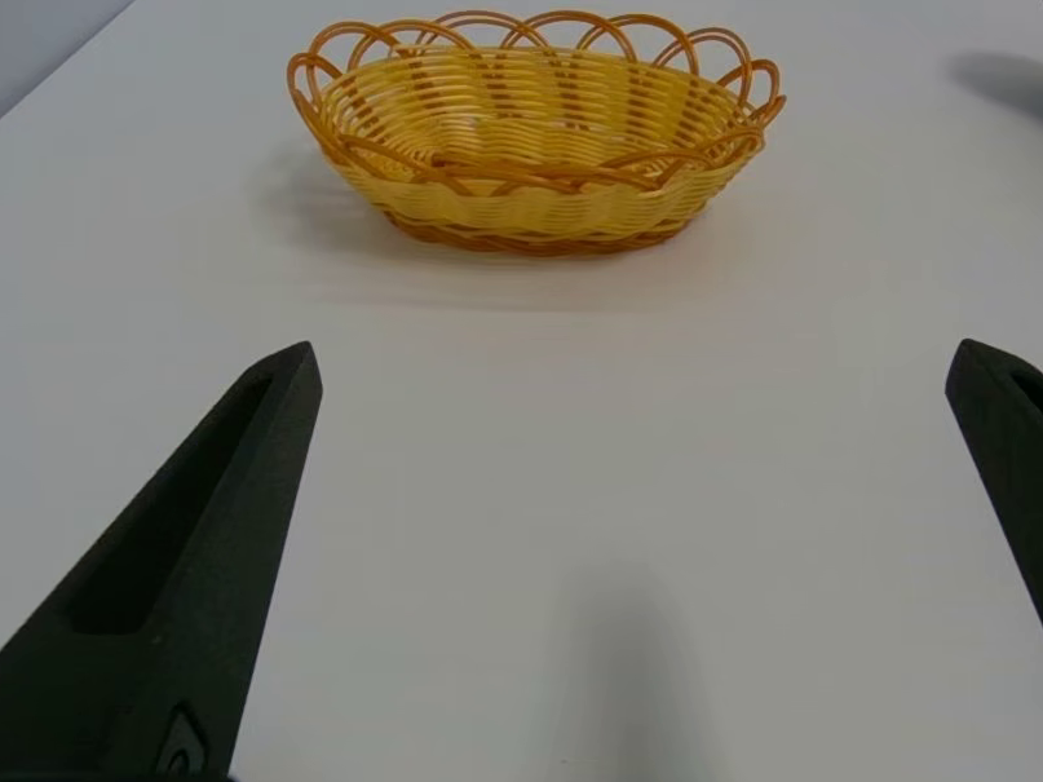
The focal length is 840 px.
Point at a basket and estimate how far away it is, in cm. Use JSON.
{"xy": [534, 137], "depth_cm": 35.5}
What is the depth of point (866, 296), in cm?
30.6
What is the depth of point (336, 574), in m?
0.212
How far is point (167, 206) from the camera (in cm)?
34.5
